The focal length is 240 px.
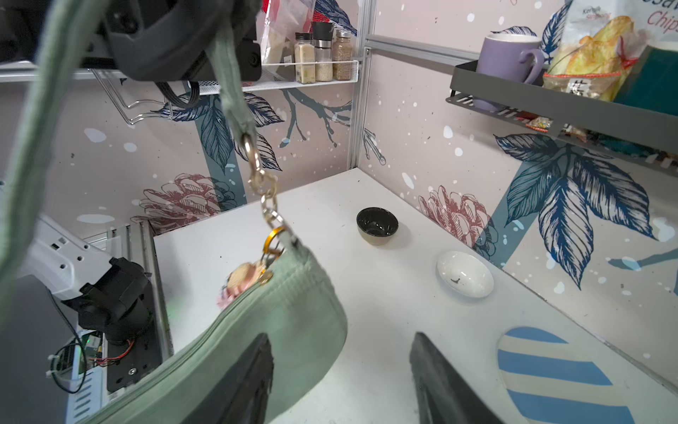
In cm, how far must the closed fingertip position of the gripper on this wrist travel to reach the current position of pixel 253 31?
15.8

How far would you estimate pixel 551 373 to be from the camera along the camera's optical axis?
43.8cm

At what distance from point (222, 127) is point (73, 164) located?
1.060 ft

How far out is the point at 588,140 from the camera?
0.35 m

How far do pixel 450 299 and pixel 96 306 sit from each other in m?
0.65

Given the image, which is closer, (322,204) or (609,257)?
(609,257)

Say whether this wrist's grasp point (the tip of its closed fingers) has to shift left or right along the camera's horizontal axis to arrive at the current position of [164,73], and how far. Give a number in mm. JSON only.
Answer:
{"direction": "left", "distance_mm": 76}

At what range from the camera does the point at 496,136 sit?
59.2 centimetres

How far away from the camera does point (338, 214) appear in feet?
2.46

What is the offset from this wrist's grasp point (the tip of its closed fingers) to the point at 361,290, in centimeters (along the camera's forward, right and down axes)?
(45.3, 5.0, 12.4)

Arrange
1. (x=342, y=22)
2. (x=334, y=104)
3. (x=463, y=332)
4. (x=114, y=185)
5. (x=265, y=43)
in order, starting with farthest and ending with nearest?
(x=334, y=104) → (x=342, y=22) → (x=114, y=185) → (x=265, y=43) → (x=463, y=332)

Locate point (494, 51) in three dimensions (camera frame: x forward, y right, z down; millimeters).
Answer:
(387, 251, -240)

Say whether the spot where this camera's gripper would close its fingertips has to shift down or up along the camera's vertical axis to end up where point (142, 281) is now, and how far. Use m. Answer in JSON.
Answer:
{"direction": "down", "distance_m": 0.067}

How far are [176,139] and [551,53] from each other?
0.86 meters

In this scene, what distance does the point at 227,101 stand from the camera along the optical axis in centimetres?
9.3

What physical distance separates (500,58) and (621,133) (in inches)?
7.44

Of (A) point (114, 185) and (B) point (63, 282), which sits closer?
(B) point (63, 282)

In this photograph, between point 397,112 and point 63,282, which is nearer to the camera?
point 63,282

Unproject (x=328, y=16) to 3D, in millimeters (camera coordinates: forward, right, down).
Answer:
(682, -32, -516)

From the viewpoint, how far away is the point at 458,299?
0.55 metres

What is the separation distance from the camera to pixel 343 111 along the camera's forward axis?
88.7 cm

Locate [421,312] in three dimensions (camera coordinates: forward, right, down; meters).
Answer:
(0.518, 0.176, 0.208)

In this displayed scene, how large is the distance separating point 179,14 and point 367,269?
0.56 meters

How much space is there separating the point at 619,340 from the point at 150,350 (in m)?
0.94

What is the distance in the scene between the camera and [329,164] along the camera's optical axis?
97.7cm

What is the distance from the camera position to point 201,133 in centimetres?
64.5

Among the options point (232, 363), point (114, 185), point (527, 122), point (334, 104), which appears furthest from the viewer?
point (334, 104)
